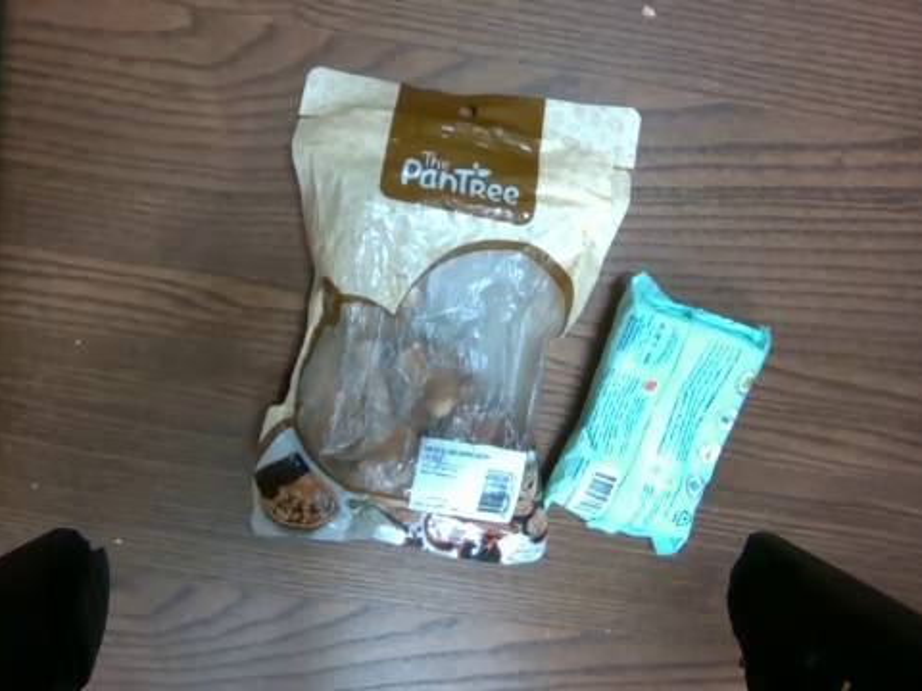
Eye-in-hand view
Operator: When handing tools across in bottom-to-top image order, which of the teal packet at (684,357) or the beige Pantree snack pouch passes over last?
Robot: The beige Pantree snack pouch.
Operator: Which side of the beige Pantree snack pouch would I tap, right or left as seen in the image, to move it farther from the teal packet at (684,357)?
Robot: Right.
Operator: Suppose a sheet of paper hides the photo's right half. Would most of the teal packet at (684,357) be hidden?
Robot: Yes.
